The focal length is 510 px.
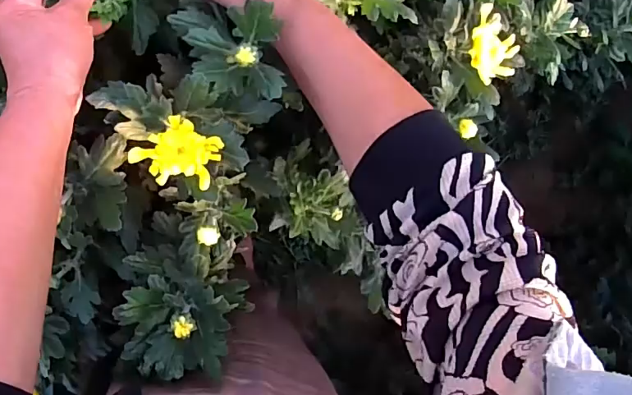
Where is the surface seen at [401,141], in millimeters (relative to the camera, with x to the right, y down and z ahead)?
(55, -36, 317)

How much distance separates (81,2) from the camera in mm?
323

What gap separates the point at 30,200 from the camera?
26.4cm

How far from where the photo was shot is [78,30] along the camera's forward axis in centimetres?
30.9

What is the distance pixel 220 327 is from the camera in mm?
379

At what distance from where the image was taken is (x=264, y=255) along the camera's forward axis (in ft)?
3.92

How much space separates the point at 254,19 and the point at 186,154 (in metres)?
0.11

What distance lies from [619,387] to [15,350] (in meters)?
0.30

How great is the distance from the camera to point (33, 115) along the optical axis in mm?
271

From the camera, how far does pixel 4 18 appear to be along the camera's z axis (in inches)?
11.39

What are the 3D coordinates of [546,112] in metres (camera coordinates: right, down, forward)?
(0.607, -0.247, 1.214)

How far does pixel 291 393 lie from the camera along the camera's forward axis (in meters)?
0.43

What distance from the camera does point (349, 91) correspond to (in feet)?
1.12

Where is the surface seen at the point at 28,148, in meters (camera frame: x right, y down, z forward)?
(-0.165, -0.036, 0.265)
